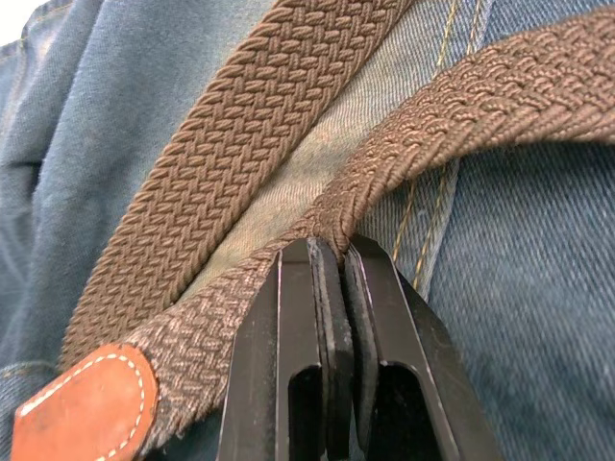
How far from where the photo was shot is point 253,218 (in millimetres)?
120

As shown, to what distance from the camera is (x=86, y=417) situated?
8.8 centimetres

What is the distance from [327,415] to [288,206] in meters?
0.065

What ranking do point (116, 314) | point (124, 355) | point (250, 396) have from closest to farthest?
1. point (250, 396)
2. point (124, 355)
3. point (116, 314)

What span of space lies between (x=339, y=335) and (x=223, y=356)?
0.122 feet

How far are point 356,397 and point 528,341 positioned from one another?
41mm

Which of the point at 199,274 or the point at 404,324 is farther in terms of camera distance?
the point at 199,274

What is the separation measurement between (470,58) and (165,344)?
3.81 inches

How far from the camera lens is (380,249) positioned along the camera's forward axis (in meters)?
0.075

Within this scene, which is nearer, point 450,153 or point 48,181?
point 450,153

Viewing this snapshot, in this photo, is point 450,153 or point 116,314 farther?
point 116,314

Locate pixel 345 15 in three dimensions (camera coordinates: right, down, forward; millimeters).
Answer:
(12, -61, 108)

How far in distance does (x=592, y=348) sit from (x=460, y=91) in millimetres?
57

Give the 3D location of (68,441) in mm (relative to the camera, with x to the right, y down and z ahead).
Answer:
(-57, 54, 88)

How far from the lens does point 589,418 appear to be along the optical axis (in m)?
0.068

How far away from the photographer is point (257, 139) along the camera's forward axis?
0.119 m

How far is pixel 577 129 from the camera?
0.064 meters

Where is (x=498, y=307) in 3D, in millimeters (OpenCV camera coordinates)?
(43, 19, 80)

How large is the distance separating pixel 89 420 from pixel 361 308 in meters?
0.074

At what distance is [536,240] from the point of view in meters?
0.080

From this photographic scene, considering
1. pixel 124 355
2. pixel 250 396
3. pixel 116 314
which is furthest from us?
pixel 116 314

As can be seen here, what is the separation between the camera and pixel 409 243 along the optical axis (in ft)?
0.303

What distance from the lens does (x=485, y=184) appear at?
87 mm
